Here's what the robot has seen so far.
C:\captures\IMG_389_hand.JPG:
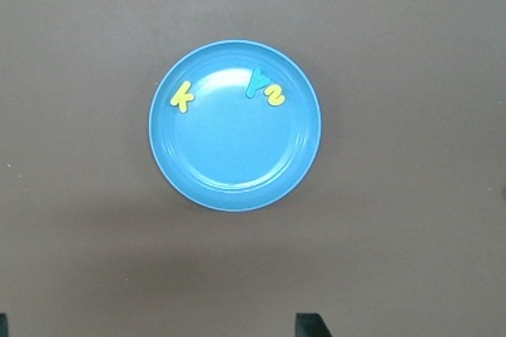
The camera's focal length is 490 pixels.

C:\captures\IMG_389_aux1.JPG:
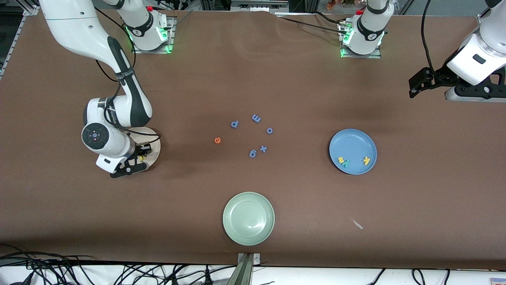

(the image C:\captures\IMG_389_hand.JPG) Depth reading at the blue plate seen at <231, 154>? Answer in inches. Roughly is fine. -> 23 in
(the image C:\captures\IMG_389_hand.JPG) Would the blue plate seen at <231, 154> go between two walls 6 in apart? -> no
